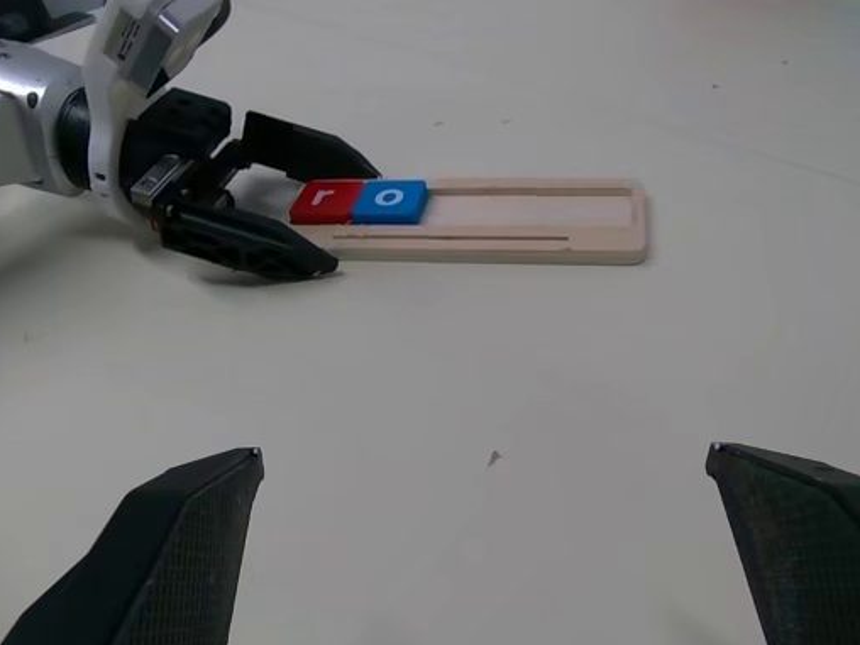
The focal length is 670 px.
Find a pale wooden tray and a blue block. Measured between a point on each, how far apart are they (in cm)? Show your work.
Pale wooden tray: pixel (539, 220), depth ≈ 30.9 cm
Blue block: pixel (388, 202), depth ≈ 31.6 cm
Difference in the image plane ≈ 7.1 cm
Depth difference = 31.6 - 30.9 = 0.7 cm
Straight-line distance = √(difference in the image plane² + depth difference²) = √(7.1² + 0.7²) = 7.1 cm
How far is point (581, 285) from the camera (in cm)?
27.5
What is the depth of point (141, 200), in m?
0.29
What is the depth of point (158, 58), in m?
0.27
